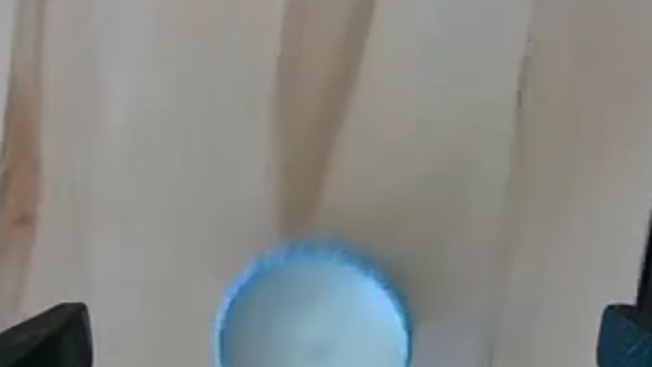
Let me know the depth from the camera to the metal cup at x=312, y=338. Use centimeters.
21.5 centimeters
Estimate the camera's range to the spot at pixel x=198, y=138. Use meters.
0.243 meters
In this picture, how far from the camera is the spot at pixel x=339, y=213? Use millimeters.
243 millimeters
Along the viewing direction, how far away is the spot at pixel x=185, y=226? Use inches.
9.6 inches
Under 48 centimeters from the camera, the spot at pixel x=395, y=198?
yes
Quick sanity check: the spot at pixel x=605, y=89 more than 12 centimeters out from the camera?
yes
